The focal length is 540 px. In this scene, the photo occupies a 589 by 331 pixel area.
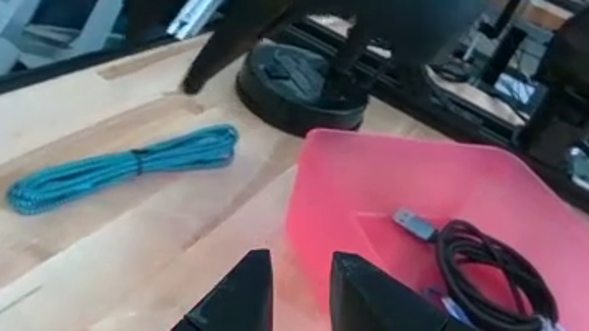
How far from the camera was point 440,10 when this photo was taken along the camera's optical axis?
18.0cm

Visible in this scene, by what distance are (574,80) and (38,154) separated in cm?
45.4

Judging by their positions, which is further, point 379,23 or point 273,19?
point 273,19

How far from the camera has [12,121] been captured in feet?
1.168

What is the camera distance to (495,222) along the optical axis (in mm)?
426

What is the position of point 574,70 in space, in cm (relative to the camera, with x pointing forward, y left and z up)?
(49.8, -24.8, 8.4)

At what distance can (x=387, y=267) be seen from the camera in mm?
370

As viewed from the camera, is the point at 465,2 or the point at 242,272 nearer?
the point at 242,272

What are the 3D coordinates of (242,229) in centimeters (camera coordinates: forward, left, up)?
(35.0, 3.5, -4.2)

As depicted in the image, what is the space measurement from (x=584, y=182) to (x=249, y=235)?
1.227 ft

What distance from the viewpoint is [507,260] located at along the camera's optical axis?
0.384 m

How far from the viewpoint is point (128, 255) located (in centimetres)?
29.8

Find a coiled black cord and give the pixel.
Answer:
(490, 265)

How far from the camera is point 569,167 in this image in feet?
1.818

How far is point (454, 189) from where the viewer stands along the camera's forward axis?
0.429 metres

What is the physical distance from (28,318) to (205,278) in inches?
3.79

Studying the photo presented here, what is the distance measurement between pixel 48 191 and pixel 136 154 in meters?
0.064

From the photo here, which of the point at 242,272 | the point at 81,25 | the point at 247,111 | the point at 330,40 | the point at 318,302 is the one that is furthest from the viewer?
the point at 81,25
